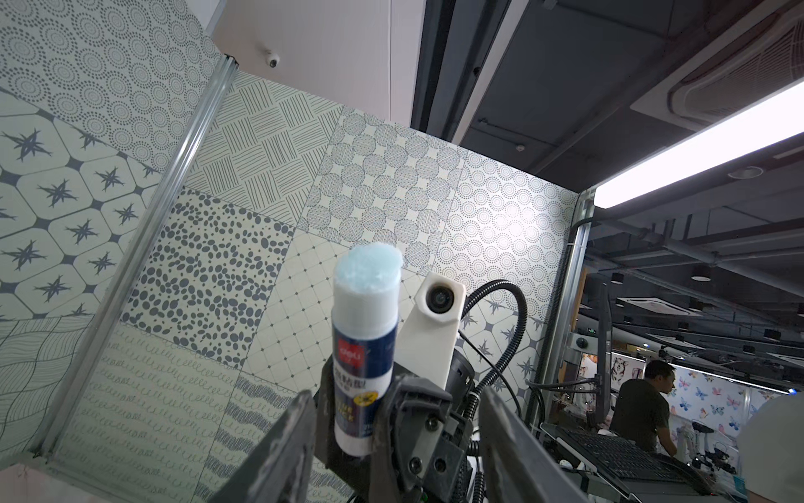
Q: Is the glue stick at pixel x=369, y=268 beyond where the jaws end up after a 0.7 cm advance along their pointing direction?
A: yes
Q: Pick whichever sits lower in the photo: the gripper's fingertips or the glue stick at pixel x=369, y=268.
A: the gripper's fingertips
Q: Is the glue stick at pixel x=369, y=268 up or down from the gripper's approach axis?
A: up
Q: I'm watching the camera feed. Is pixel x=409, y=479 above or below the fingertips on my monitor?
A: below
